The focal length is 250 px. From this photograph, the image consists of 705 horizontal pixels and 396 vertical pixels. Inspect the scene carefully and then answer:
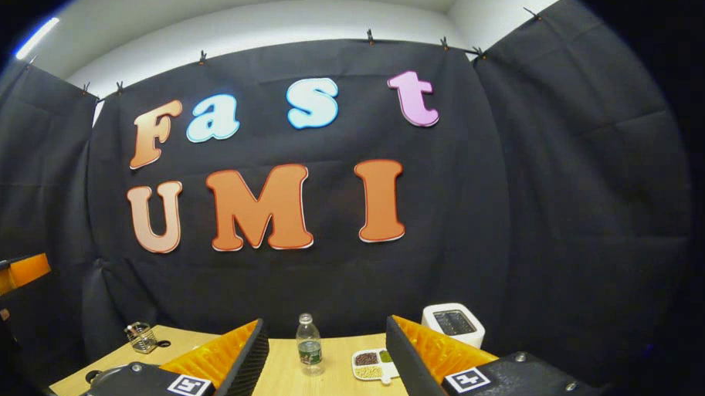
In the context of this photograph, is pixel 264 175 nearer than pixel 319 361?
No

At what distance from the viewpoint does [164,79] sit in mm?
774

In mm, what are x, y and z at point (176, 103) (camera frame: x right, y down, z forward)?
(-707, -471, 761)

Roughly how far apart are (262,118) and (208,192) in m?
0.364

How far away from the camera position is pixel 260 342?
11.1 centimetres

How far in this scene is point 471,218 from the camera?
855mm

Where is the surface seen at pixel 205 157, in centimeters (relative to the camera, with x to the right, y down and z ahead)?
(-52.5, -17.6, 77.2)

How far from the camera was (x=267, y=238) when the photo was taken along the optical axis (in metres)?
0.767

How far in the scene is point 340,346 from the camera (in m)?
0.636

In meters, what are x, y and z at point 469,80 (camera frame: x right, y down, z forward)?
(0.590, -0.657, 0.990)

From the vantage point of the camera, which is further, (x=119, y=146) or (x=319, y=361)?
(x=119, y=146)

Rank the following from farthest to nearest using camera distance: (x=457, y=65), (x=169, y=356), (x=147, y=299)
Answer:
(x=457, y=65), (x=147, y=299), (x=169, y=356)

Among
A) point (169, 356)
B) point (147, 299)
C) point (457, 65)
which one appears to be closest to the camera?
point (169, 356)

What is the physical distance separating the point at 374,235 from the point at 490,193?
0.517 m

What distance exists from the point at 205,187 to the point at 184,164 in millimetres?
145

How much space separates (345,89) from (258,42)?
2.054 ft

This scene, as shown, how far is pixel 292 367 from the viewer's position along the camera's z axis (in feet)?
1.699

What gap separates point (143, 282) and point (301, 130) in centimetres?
94.9

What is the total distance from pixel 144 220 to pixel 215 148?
43.0cm

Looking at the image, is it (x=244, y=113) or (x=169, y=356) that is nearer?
(x=169, y=356)

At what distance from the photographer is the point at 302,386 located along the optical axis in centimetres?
43.0

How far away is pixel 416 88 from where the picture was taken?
0.936 meters

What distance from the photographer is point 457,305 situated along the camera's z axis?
0.569m
